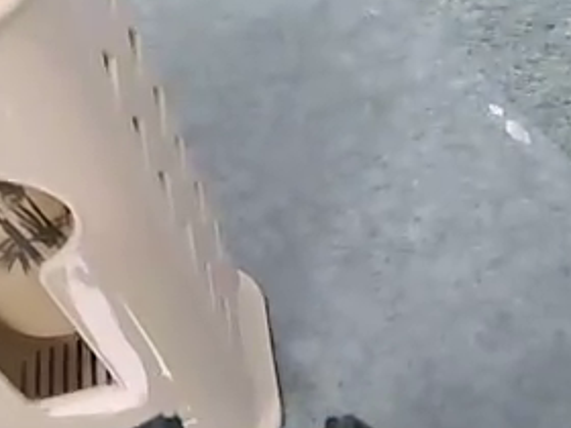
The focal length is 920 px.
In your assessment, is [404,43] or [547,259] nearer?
[547,259]

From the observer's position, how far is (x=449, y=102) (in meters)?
0.327

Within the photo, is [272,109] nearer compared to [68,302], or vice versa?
[68,302]

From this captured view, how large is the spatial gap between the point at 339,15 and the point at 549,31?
3.20 inches

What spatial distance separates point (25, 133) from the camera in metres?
0.147

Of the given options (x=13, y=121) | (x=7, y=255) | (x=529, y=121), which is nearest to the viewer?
(x=13, y=121)

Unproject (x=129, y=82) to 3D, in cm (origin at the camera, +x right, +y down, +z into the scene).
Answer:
(-2.9, -2.4, 17.4)

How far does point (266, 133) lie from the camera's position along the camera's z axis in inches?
13.38

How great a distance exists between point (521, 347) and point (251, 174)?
11.7 cm

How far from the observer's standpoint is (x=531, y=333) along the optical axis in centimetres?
26.1

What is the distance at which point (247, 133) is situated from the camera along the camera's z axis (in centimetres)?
34.2

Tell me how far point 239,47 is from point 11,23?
0.807 feet

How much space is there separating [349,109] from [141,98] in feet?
0.539

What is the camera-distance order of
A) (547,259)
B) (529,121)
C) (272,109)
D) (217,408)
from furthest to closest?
(272,109), (529,121), (547,259), (217,408)

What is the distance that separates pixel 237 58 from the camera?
14.63 inches

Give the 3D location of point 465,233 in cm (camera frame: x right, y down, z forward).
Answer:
(5.6, 0.6, 28.9)

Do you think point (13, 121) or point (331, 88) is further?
point (331, 88)

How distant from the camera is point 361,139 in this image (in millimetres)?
326

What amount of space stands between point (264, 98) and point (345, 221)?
0.236 feet

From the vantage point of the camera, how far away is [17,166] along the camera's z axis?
15.2 centimetres

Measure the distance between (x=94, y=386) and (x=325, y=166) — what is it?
0.446 ft

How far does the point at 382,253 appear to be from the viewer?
0.292 meters

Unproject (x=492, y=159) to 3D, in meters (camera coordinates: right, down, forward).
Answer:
(0.067, -0.017, 0.305)
